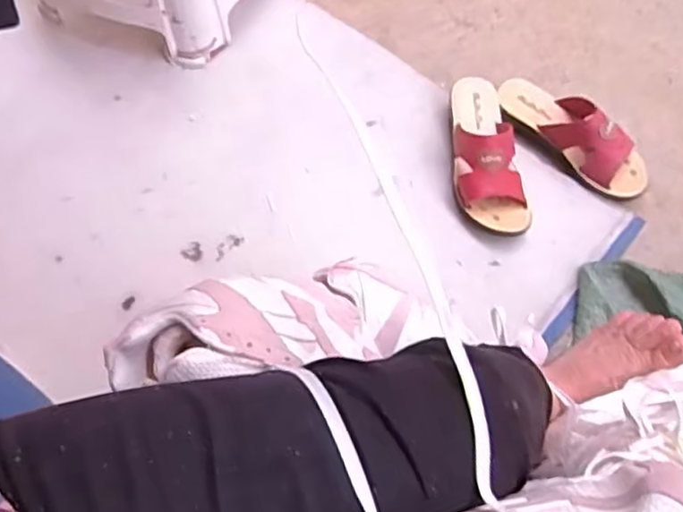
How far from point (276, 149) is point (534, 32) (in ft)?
1.410

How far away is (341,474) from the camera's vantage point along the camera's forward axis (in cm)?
35.4

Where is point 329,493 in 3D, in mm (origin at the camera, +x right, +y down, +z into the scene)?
(-6, 122, 350)

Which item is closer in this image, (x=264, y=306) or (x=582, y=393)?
(x=264, y=306)

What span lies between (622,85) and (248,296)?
0.695 meters

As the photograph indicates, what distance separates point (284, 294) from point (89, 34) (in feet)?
2.015

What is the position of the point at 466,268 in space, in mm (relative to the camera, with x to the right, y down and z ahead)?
(154, 15, 834)

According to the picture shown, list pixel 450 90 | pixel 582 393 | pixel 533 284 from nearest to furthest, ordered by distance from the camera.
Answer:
1. pixel 582 393
2. pixel 533 284
3. pixel 450 90

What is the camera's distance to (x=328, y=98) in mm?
940

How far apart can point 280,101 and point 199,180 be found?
0.161 m

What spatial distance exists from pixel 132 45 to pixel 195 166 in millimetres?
208

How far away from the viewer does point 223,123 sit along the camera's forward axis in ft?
3.071

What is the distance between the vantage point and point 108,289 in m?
0.823

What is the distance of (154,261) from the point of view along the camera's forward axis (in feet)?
2.754

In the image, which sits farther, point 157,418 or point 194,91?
point 194,91

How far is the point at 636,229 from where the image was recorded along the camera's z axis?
2.835ft

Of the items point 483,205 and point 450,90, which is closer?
point 483,205

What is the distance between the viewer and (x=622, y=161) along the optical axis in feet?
2.788

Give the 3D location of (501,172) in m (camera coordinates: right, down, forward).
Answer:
(0.197, -0.103, 0.832)

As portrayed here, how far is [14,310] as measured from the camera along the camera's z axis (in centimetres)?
80.6

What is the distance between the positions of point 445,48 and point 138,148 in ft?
1.492

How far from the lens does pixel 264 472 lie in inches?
13.56

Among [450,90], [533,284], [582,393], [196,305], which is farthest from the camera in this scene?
[450,90]
